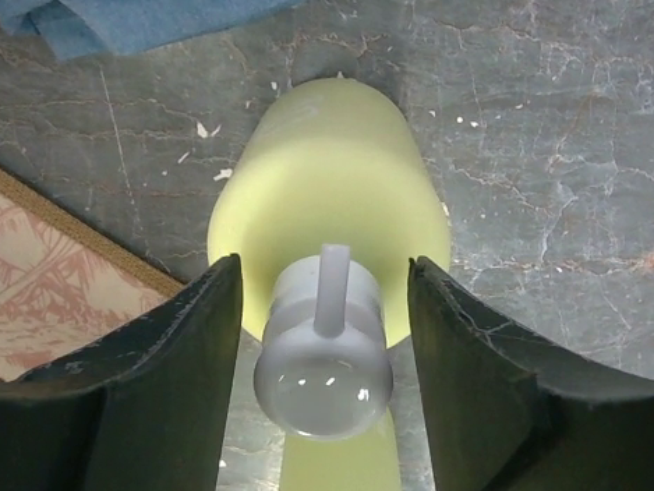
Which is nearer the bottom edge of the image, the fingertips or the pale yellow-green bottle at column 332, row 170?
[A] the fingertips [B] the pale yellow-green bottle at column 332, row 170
[A] the fingertips
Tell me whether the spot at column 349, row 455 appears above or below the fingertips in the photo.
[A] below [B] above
[A] below
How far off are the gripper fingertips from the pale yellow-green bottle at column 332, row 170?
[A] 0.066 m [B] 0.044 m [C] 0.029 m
[C] 0.029 m
